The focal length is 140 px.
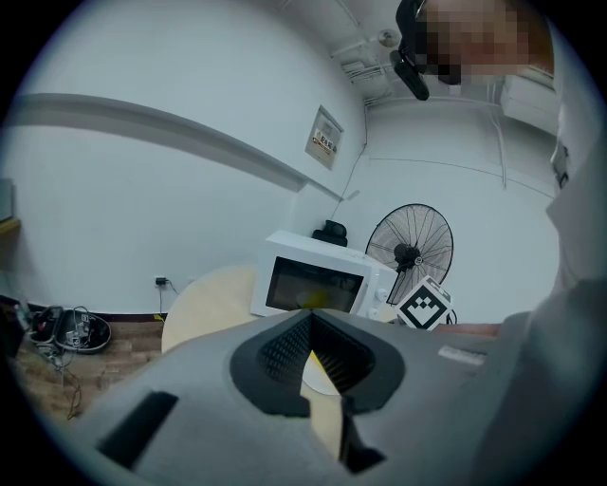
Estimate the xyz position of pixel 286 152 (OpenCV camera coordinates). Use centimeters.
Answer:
(-16.0, -72.9, 105.6)

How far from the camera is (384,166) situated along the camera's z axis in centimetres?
154.4

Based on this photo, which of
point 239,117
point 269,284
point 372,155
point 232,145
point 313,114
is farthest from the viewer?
point 372,155

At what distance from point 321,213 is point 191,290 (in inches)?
57.59

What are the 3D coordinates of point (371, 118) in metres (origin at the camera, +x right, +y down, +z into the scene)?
(0.960, -1.829, 1.627)

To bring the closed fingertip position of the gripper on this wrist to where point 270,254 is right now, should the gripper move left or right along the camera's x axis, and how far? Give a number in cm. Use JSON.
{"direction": "left", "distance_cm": 10.4}

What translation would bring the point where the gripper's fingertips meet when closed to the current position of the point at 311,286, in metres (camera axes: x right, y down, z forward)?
(0.007, 0.079, 0.301)

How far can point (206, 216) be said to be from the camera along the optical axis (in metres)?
0.93

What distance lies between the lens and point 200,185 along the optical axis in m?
0.83

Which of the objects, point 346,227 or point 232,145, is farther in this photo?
point 346,227

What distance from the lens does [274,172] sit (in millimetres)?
1200

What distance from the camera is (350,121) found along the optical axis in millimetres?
1450

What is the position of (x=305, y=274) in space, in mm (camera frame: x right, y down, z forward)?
(-2, 95, 401)

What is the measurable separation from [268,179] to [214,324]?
116.5cm

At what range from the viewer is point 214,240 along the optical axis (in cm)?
102.1

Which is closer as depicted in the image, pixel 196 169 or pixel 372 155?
pixel 196 169

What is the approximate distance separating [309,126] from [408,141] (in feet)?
4.10

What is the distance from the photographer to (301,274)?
0.40 metres

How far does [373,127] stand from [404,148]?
0.60 m

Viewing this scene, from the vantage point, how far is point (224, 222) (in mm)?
1038

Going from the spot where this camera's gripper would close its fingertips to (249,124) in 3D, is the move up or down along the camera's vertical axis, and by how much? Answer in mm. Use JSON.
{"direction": "up", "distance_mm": 855}

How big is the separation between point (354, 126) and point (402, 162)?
778mm

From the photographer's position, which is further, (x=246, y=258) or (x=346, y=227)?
(x=346, y=227)

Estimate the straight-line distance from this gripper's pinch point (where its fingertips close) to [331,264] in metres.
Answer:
0.29

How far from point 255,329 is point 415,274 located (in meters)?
1.24

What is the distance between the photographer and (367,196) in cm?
167.9

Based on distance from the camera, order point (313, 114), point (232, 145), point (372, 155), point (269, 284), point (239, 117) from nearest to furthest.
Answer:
1. point (269, 284)
2. point (239, 117)
3. point (232, 145)
4. point (313, 114)
5. point (372, 155)
